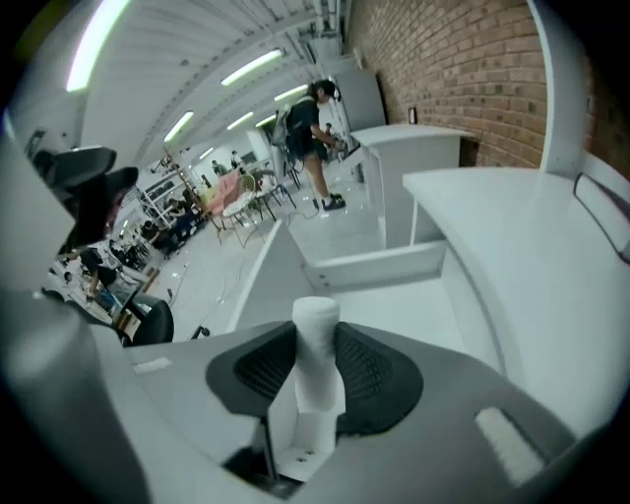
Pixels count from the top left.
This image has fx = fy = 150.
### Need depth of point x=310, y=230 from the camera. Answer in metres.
Approximately 1.544 metres.

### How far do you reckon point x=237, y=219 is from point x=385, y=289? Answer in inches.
Approximately 111.3 inches.

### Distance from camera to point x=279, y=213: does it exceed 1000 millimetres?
Yes.

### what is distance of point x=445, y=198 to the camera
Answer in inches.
Approximately 5.3 inches.

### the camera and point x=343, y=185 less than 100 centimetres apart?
No.

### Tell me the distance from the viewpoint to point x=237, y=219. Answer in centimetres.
Approximately 250.8 centimetres.

